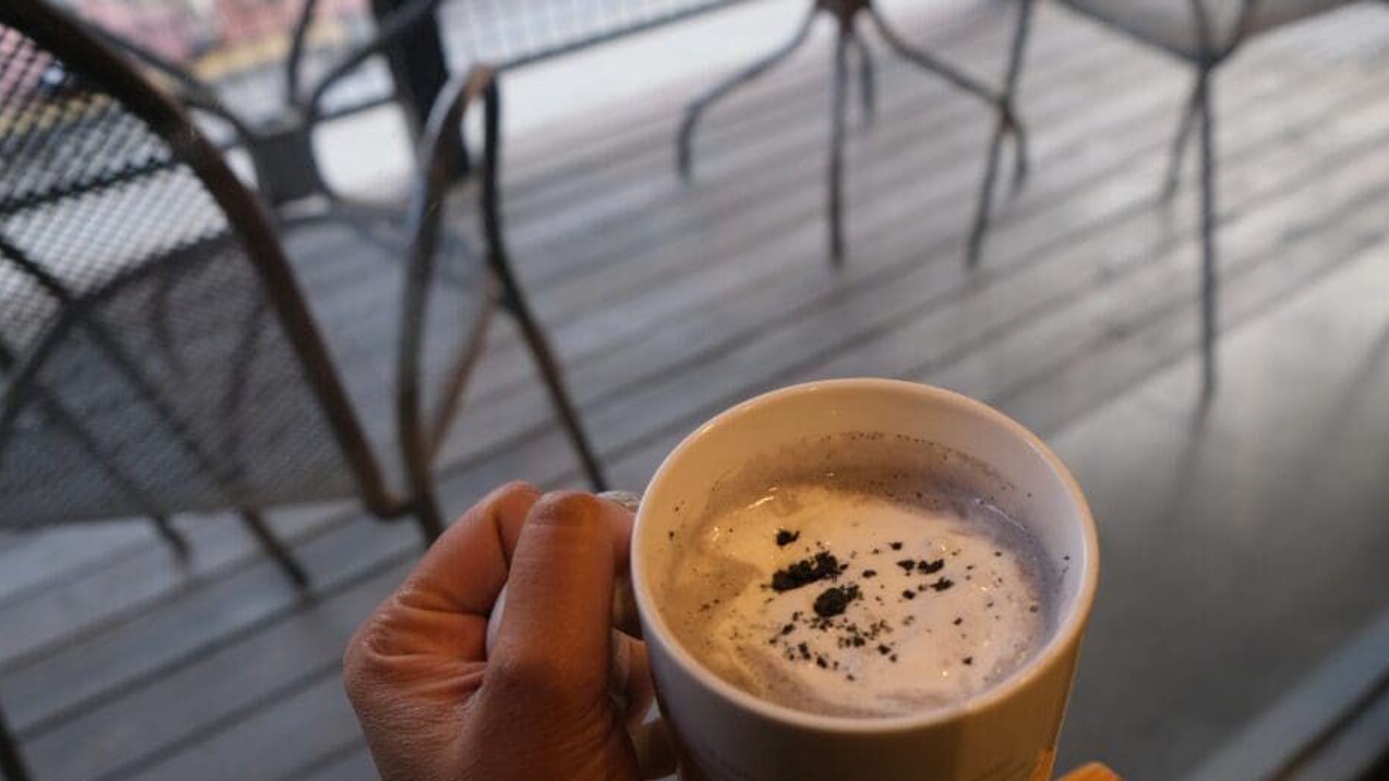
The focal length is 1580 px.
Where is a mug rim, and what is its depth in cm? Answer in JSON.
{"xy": [892, 721], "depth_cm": 28.0}
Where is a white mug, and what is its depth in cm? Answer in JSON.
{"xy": [843, 775], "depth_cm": 28.8}
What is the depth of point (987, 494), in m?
0.348
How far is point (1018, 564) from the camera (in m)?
0.339
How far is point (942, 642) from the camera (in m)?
0.324
